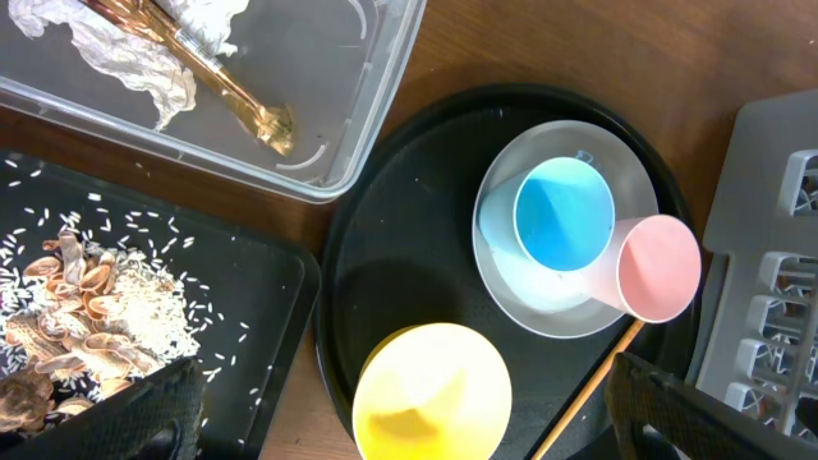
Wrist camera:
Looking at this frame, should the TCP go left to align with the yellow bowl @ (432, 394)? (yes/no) No.
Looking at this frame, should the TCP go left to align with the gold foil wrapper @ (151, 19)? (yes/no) Yes.
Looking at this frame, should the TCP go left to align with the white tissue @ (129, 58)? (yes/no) Yes.
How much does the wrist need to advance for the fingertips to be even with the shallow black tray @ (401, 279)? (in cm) About 21.7 cm, forward only.
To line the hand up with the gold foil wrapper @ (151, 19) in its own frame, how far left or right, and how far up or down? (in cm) Shift 15.5 cm left and 7.8 cm up.
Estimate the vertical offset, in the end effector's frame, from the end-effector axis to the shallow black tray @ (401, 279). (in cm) The gripper should go 11.3 cm down.
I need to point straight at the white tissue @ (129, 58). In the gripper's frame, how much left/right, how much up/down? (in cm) You'd move 18.5 cm left and 5.5 cm up.
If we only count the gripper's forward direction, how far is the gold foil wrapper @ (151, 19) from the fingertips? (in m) Something like 0.205 m.
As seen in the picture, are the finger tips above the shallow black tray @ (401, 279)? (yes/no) No.
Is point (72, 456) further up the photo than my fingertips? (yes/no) No.
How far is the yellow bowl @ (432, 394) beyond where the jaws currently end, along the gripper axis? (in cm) The yellow bowl @ (432, 394): 17.7 cm.
